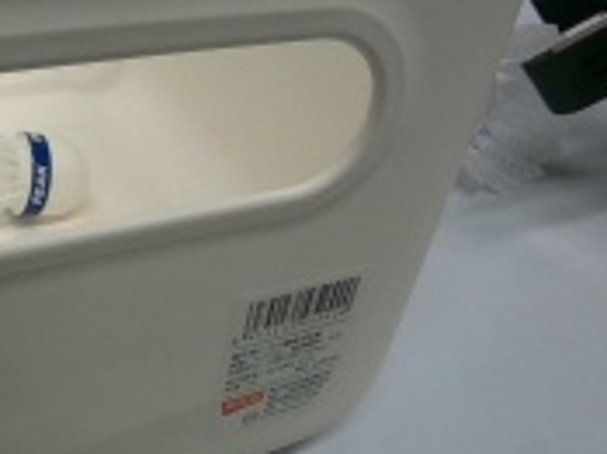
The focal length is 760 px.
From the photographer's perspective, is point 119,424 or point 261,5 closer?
point 261,5

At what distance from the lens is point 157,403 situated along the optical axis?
0.480 feet

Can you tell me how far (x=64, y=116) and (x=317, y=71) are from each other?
0.479 feet

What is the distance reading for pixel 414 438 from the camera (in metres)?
0.202

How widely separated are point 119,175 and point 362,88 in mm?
154

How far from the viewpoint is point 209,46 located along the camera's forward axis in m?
0.104

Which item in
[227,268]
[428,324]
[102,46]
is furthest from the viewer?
[428,324]

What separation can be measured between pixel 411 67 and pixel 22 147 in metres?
0.158

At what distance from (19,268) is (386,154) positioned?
6.6cm

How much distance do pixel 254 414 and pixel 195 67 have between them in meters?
0.143

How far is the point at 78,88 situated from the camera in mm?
311

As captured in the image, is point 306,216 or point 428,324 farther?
point 428,324

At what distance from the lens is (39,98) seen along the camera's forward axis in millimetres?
304

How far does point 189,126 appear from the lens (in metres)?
0.278

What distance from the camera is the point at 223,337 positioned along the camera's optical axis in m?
0.144

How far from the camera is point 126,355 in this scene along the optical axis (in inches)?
5.25

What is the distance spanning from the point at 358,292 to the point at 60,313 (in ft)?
0.211

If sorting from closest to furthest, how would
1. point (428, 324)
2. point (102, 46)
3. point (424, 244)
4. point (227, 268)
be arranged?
point (102, 46), point (227, 268), point (424, 244), point (428, 324)

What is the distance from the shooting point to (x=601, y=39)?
0.901 ft

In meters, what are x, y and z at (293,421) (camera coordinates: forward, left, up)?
(0.177, 0.003, -0.046)

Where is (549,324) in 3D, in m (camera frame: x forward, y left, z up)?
(0.249, -0.076, -0.031)

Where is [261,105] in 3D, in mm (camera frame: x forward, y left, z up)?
(222, 13, 35)

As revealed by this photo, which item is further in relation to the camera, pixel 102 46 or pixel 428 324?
pixel 428 324
